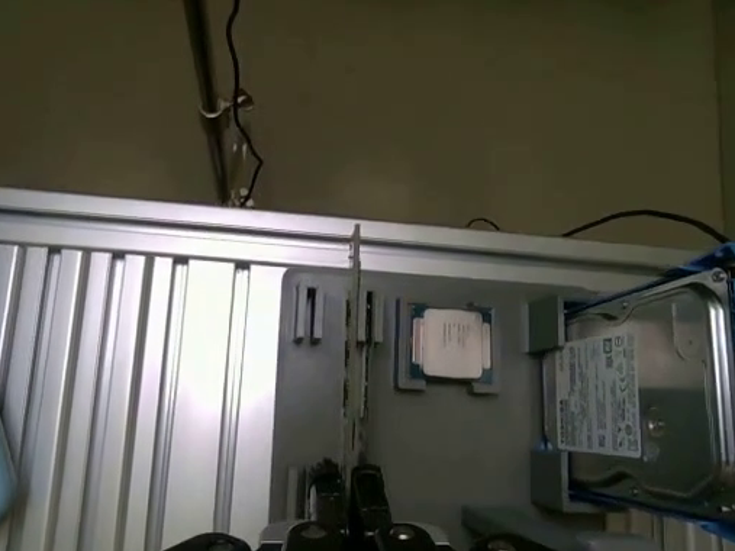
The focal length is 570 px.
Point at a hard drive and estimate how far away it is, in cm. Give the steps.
Pixel: (641, 384)
Edge pixels: (652, 286), (652, 508)
Size in the image = 508 - 286 = 222 px
Physical size: about 10.2 cm
Depth = focal length * physical size / size in the image = 570 * 10.2 / 222 = 26.2 cm
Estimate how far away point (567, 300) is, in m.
0.336
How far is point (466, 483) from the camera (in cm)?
34.8
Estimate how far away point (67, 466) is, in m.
0.337
